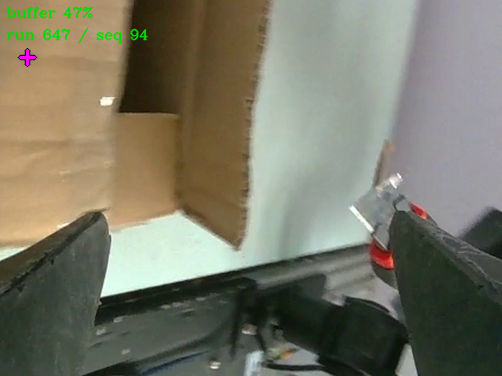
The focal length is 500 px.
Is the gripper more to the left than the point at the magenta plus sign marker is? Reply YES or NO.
NO
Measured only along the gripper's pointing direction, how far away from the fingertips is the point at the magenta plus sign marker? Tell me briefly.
Estimated 5.4 cm.
